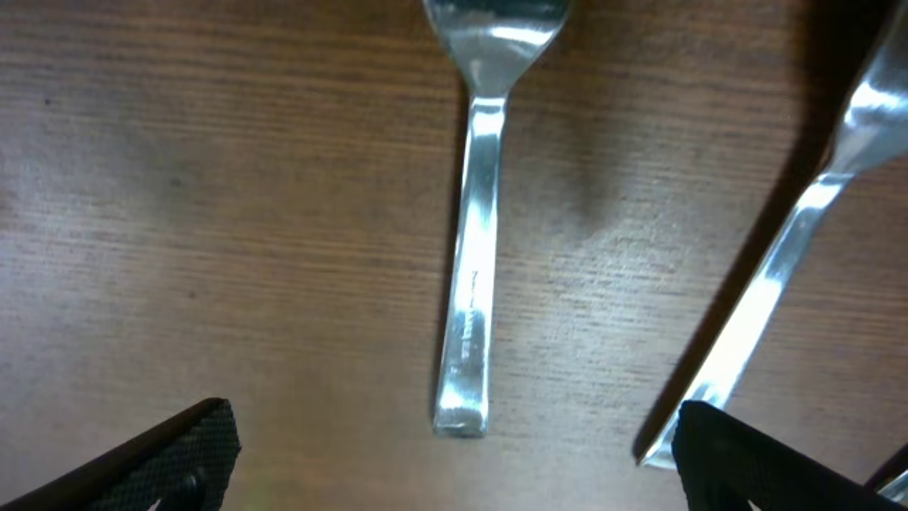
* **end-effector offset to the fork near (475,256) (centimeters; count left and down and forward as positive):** [-0.7, -2.1, 3.7]
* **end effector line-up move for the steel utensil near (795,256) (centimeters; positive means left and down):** [-8.7, -2.3]
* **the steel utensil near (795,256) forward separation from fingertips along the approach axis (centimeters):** 3.3
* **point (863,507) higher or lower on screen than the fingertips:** lower
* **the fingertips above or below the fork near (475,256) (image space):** below
